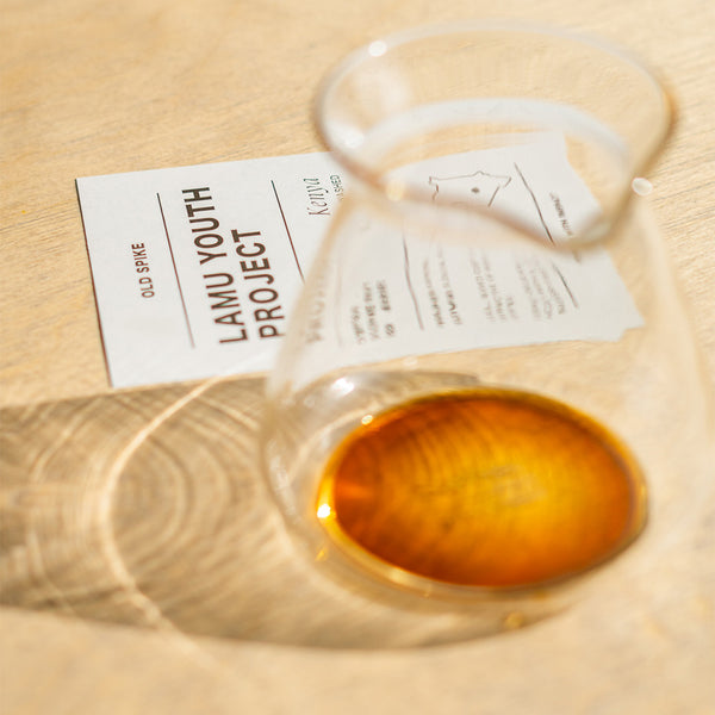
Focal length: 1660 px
Query: What's the end-to-end length of the glass carafe?
1: 22 centimeters
2: 13 centimeters
Result: 2
Query: how big is the white info card lengthwise
1: 14 centimeters
2: 30 centimeters
Result: 1
Query: Hey, how wide's the glass carafe?
1: 19 centimeters
2: 39 centimeters
3: 9 centimeters
4: 4 centimeters
Result: 3
